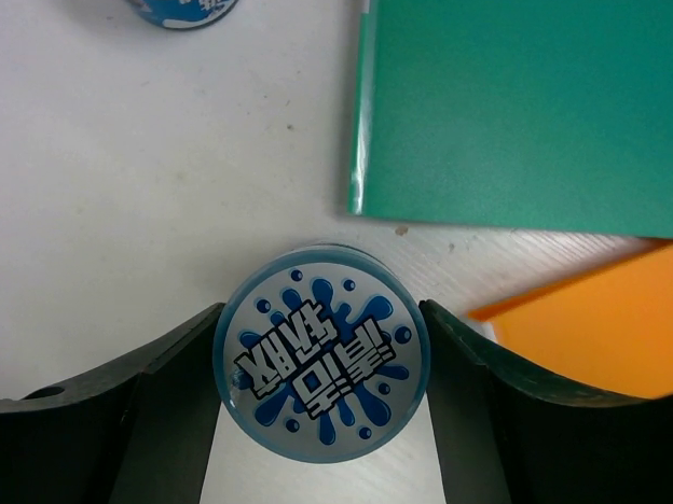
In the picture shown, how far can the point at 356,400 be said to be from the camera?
0.122 m

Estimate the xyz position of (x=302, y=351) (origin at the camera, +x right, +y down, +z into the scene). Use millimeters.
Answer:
(-10, 28, 121)

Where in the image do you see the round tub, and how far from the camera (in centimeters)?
(319, 366), 12.2 centimeters

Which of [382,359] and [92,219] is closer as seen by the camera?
[382,359]

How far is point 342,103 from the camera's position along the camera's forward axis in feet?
0.612

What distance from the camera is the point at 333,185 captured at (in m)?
0.189

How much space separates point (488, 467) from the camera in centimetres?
7.7

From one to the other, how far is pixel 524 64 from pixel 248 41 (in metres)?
0.119

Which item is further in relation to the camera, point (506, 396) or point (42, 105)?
point (42, 105)

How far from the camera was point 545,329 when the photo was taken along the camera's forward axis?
0.610ft

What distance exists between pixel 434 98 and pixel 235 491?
0.655ft

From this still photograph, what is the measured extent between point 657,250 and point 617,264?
1.8cm

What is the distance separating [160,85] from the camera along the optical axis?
18.7 cm

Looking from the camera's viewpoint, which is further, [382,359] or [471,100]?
[471,100]

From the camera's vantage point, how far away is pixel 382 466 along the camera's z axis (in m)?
0.198

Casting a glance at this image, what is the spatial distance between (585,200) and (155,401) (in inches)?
7.15

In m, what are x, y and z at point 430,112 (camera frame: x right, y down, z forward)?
(0.040, -0.059, 0.179)

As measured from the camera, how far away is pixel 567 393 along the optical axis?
6.8cm
